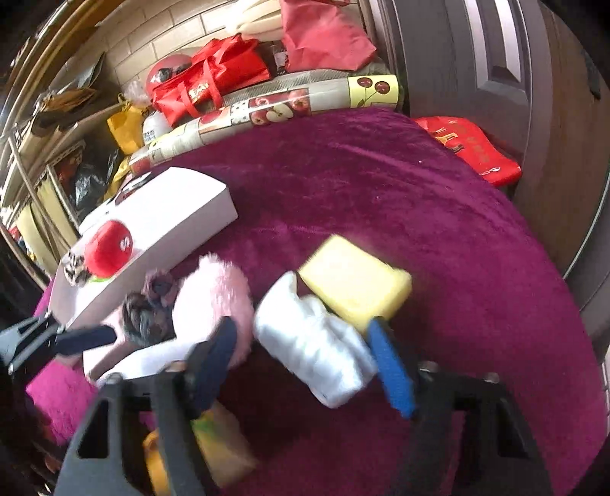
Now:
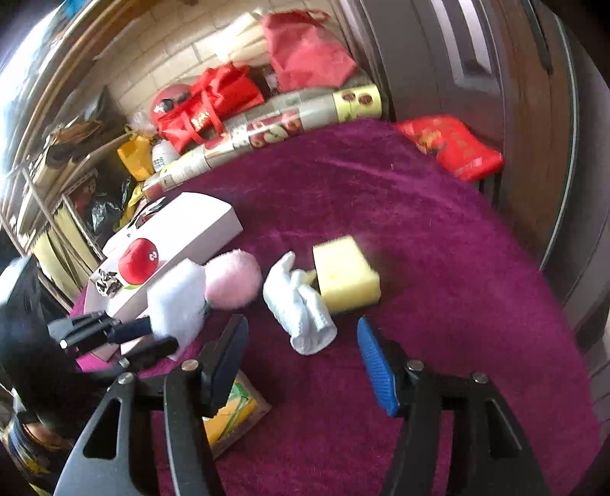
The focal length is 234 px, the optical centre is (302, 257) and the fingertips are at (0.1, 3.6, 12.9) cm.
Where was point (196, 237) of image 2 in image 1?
[182, 221]
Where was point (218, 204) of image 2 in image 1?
[210, 182]
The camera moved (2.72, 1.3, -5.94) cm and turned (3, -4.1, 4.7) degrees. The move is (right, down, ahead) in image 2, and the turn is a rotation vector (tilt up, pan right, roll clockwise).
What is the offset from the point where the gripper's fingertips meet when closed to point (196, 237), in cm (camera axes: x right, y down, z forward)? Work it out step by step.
In image 1: (182, 221)
Lens distortion: too large to triangulate
Depth: about 27.8 cm
Right of the camera: about -13.5 cm
Down from the camera: about -2.6 cm
Offset = (right, down, depth) - fingertips = (-13.5, -2.6, 27.8) - (0.1, 3.6, 12.9) = (-13.6, -6.2, 14.9) cm
Between the fingers? no
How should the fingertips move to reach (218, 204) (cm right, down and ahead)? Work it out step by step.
In image 1: (210, 182)
Lens distortion: small
Without the rotation = (210, 182) rotated by (-3, 4.1, -4.7) degrees = (225, 204)
Parallax in x = 225 - 218 = 7 px, too small to triangulate
Depth: about 33.3 cm
Right of the camera: about -12.8 cm
Down from the camera: about -8.1 cm
Offset = (right, down, depth) - fingertips = (-12.8, -8.1, 33.3) - (0.1, 3.6, 12.9) = (-12.9, -11.7, 20.4) cm
Between the fingers? no
